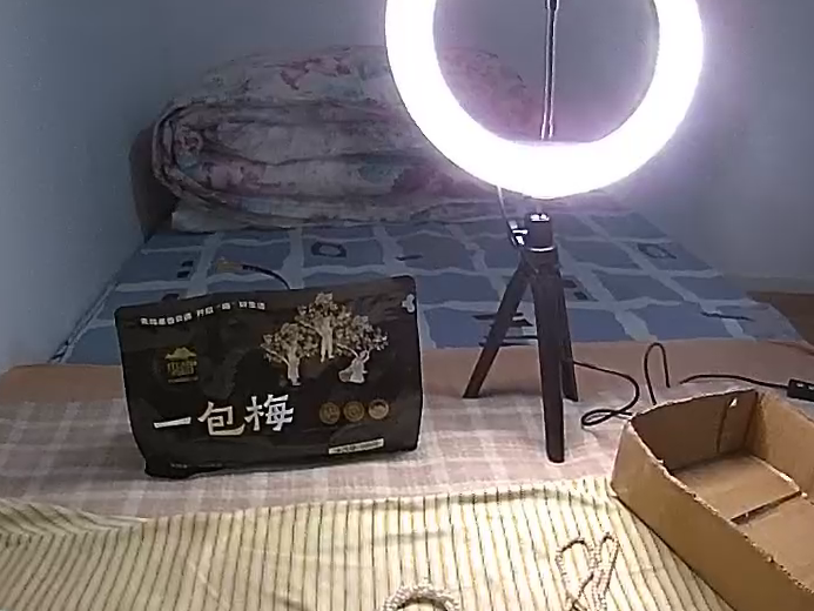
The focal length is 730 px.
Hooking the black snack bag at pixel <266, 376> and towing it rightward across the picture would take it which way, away from the centre or toward the centre?
Answer:
toward the centre
To drag the black snack bag at pixel <266, 376> away from the centre of the photo, which way should it be pulled, left or right?
Answer:
left
